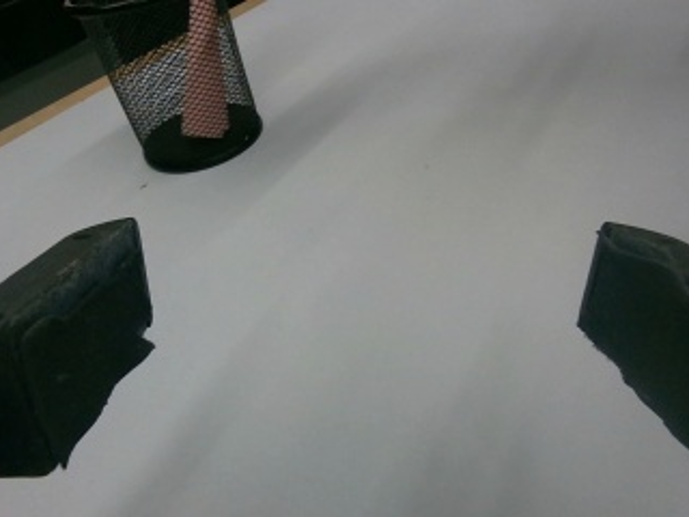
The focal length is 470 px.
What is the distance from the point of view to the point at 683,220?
0.200m

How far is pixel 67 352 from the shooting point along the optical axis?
6.8 cm

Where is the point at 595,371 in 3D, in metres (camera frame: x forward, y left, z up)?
(0.155, -0.083, -0.037)

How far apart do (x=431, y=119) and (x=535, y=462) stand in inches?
8.62

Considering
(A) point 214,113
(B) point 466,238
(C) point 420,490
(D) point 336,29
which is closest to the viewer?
(C) point 420,490

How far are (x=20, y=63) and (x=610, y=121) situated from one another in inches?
71.25

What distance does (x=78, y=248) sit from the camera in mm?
77

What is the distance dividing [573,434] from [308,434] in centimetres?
8.2

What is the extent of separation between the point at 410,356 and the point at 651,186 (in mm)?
146

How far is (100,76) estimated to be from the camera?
1691mm

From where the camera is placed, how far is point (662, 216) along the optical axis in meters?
0.205

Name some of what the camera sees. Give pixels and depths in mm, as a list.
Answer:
- cup (177, 87): 265 mm

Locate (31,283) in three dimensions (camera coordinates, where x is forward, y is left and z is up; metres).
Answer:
(0.067, 0.046, -0.004)

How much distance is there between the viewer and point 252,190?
0.269 metres

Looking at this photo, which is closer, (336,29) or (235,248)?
(235,248)

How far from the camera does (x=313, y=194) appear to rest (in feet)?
0.840

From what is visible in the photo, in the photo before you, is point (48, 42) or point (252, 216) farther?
point (48, 42)

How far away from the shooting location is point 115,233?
0.082 m
